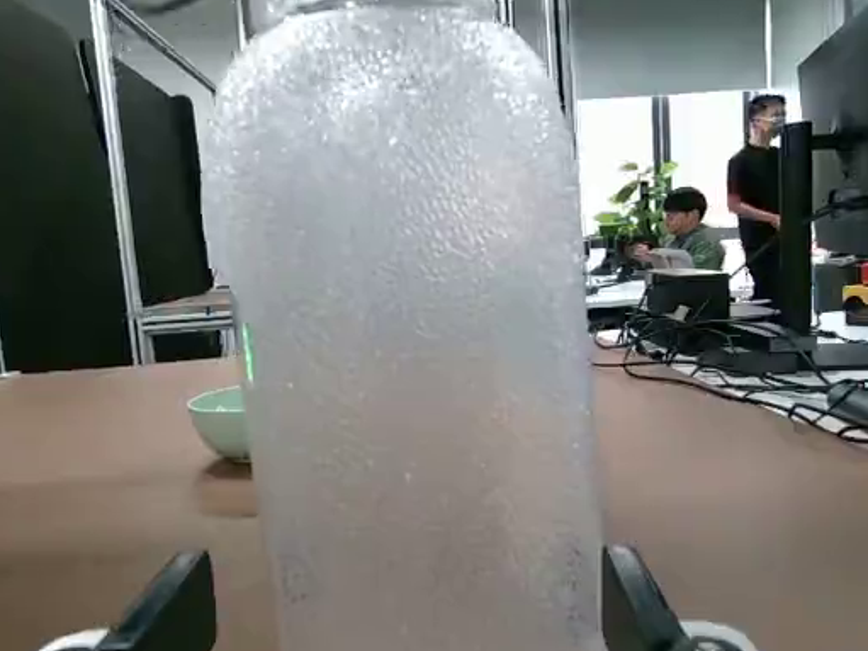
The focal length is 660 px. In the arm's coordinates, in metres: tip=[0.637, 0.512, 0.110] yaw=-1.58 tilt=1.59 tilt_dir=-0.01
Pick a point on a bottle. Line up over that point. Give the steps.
Bottle: pixel (422, 357)
Going straight down, the gripper lands: below the image
Error right in the image ≈ 0.006 m
Error up in the image ≈ -0.022 m (measured in the arm's xy plane; from this camera angle, the point appears above the landing spot)
Image right, in the arm's axes = (cos(yaw), sin(yaw)) = (cos(-1.58), sin(-1.58)) = (-0.009, -1.000)
Image up, in the arm's axes = (-sin(yaw), cos(yaw)) = (1.000, -0.009)
Move = error right * image right + error up * image up = 0.006 * (-0.009, -1.000) + (-0.022) * (1.000, -0.009) = (-0.022, -0.006) m
Target = tip + move = (0.637, 0.512) + (-0.022, -0.006) = (0.615, 0.506) m
Length of the move = sqrt((-0.022)^2 + (-0.006)^2) = 0.023 m
Lined up before moving (within 0.02 m)? 0.023 >= 0.02, so no
